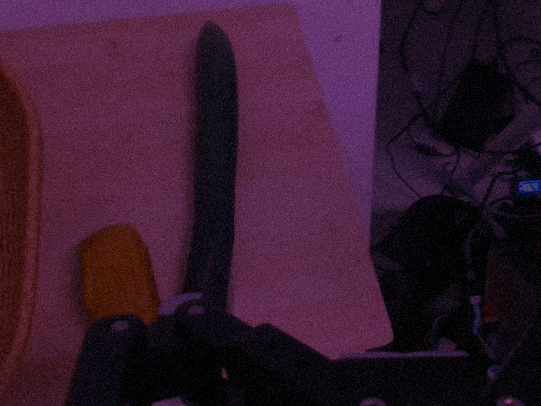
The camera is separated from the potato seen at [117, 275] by 425 millimeters.
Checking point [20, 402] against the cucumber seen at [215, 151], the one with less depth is point [20, 402].
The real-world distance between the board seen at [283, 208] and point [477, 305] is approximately 433 millimeters.
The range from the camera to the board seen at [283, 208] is 510 millimeters.
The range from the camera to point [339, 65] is 585 millimeters.
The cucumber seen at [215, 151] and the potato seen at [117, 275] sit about 134 millimeters from each other.
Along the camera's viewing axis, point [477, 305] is 813 millimeters out.
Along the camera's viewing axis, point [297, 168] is 527 millimeters out.
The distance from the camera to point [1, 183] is 474 millimeters.
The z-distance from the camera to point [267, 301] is 480 millimeters.
